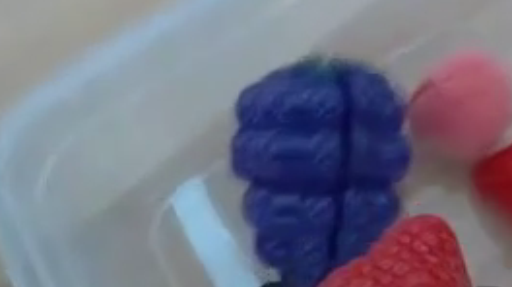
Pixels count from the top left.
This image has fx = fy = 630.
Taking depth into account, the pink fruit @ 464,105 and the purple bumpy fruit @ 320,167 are 4.9 cm apart.
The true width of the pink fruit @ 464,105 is 2.8 cm.
